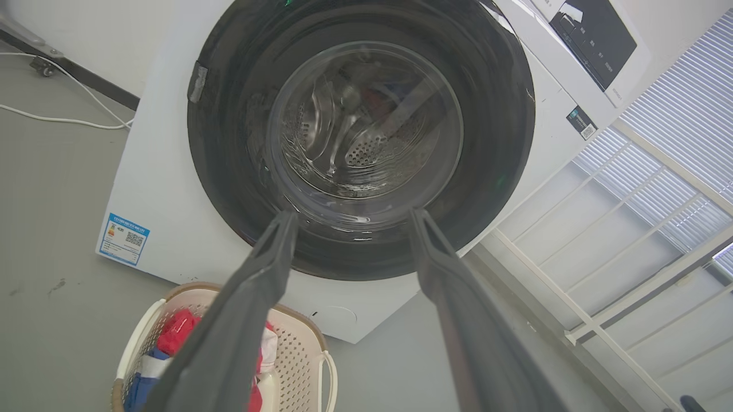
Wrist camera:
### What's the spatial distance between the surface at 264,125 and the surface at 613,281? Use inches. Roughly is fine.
88

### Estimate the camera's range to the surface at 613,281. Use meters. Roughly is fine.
1.71

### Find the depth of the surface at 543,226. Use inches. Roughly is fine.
71

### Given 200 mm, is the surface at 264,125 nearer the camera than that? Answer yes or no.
no

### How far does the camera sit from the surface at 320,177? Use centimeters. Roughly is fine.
51

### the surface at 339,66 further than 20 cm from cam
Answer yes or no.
yes

